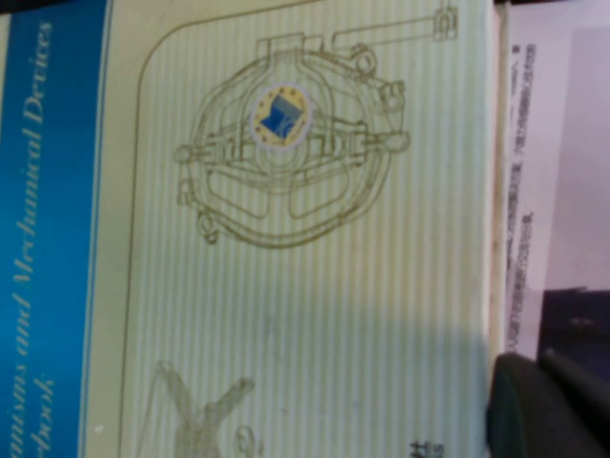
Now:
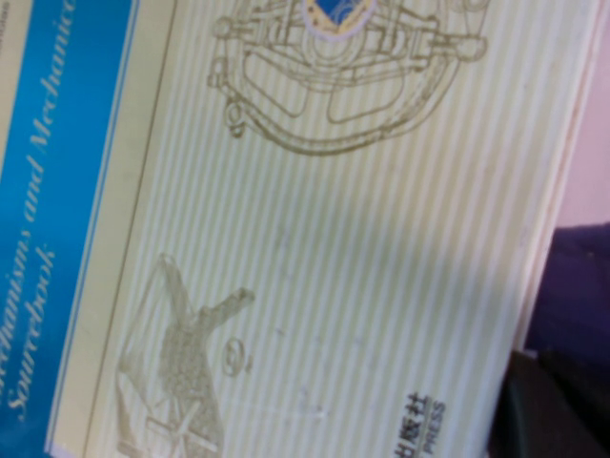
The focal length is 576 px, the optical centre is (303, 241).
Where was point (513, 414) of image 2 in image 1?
on the gripper
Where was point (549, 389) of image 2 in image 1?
on the gripper
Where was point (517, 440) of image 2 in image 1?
on the gripper
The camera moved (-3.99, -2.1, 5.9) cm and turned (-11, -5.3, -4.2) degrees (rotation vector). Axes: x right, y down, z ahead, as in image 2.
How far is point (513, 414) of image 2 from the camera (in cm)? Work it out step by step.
Same point in image 1: it moves with the camera, so can't triangulate
Estimated depth ≈ 10.4 cm
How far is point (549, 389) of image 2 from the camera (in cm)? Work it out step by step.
Same point in image 1: it moves with the camera, so can't triangulate
Estimated depth ≈ 10.2 cm
